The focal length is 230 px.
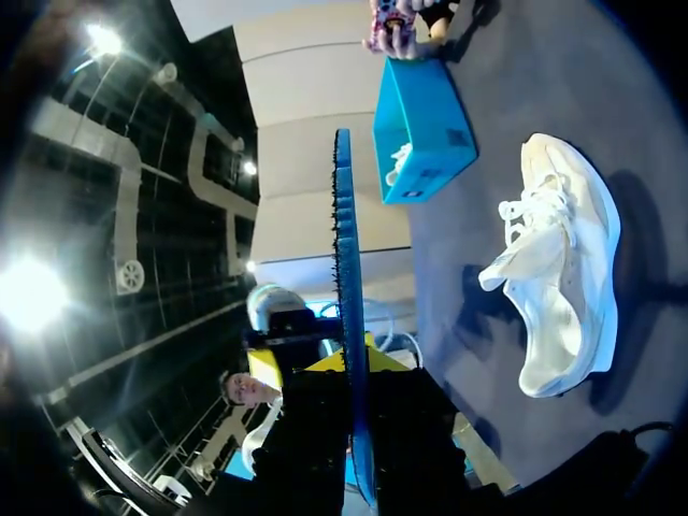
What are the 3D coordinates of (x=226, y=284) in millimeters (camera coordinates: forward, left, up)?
(5085, 3396, -508)

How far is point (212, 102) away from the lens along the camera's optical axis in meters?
3.453

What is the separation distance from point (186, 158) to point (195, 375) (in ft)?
16.292

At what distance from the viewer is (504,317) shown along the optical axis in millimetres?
347

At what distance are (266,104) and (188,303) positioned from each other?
4417 mm

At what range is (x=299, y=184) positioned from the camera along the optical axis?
2090 mm

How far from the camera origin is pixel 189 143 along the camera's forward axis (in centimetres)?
339.7

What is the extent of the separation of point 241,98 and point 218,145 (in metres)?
1.324

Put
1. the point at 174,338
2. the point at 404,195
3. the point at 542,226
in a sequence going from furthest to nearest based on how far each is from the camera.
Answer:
the point at 174,338 → the point at 404,195 → the point at 542,226

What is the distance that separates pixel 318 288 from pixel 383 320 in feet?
2.197

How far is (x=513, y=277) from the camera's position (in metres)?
0.131

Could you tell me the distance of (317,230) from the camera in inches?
75.68

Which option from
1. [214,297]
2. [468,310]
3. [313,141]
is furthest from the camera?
[214,297]

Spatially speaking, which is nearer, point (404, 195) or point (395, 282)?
point (404, 195)

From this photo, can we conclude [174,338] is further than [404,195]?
Yes

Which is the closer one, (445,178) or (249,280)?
(445,178)

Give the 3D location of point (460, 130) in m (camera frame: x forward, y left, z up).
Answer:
(0.364, -0.204, 0.269)

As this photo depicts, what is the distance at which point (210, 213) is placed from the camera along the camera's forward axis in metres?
4.435

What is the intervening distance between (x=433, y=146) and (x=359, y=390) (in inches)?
16.31

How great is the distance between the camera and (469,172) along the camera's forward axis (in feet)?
1.360

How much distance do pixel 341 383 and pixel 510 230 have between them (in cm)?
22.2

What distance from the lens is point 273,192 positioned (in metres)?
2.104

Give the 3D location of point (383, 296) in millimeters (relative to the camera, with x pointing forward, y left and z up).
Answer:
(2054, -221, -289)
